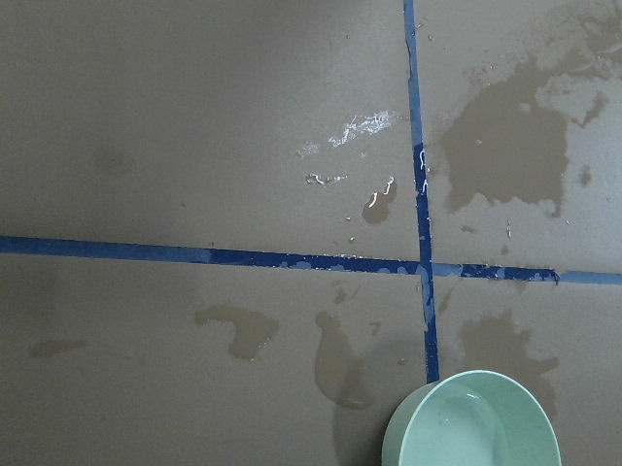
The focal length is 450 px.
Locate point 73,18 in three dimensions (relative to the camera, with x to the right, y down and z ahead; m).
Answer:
(-0.156, -0.143, 0.295)

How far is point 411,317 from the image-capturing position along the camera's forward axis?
0.33 m

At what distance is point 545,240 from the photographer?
14.99 inches

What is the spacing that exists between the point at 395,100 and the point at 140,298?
242mm

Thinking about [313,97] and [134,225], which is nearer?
[134,225]

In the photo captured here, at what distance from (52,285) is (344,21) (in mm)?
286

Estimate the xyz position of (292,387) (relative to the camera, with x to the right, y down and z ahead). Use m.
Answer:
(-0.012, 0.098, 0.290)

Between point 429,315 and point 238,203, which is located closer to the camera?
point 238,203

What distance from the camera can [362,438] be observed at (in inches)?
11.74

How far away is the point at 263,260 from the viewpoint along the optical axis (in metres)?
0.30

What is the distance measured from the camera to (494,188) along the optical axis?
0.38m

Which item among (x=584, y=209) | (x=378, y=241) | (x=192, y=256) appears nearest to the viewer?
(x=192, y=256)

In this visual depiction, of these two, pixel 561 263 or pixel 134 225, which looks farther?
pixel 561 263

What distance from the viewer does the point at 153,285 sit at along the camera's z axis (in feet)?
0.91

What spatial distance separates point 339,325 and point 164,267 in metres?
0.12

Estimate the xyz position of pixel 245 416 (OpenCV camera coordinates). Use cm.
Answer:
(-4.1, 11.1, 27.8)

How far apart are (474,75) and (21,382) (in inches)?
15.81

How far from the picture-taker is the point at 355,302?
316 mm

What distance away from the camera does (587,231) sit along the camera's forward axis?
398 mm

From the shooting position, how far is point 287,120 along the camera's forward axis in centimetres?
32.9

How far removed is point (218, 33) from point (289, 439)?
28.2 cm

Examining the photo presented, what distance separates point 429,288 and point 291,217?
4.58 inches

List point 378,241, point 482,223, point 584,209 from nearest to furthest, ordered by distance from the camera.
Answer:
1. point 378,241
2. point 482,223
3. point 584,209
